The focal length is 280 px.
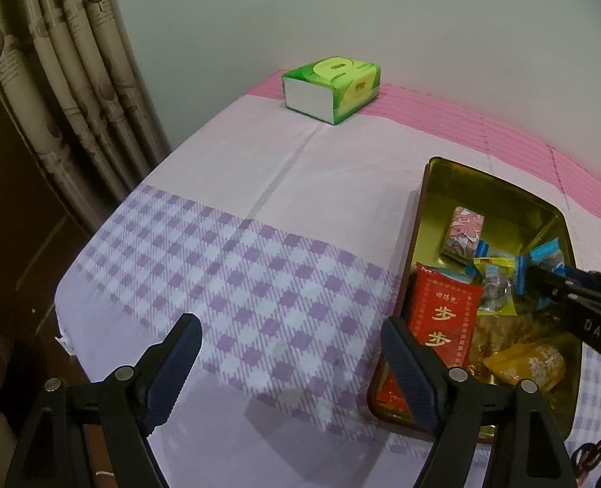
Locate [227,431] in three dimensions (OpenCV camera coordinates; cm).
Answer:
(-5.0, 13.1, 15.3)

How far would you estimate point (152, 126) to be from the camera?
812 mm

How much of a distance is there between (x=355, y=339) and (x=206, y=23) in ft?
2.296

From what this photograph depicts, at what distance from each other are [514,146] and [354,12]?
1.186 feet

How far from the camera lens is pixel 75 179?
614mm

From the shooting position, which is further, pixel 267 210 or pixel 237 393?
pixel 267 210

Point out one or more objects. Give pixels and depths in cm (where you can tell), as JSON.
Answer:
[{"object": "pleated curtain", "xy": [66, 75]}, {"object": "tin", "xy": [490, 177], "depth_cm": 22.3}, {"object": "blue candy packet", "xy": [550, 253]}, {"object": "green tissue box", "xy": [331, 88], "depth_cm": 31.4}]

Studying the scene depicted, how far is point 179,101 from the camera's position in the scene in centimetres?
71.0

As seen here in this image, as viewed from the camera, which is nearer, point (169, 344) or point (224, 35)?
point (169, 344)

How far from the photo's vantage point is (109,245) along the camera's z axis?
0.833 ft

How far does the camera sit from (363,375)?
0.174 metres

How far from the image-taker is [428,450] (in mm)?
136

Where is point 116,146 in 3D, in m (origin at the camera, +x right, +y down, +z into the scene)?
(-0.602, -0.322, 0.715)

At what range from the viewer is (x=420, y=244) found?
23.7 centimetres

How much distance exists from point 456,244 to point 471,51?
37.8 cm

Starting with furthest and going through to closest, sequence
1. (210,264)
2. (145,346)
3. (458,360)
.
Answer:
(210,264)
(145,346)
(458,360)

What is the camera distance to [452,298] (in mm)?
175

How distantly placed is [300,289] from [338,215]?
0.085 meters
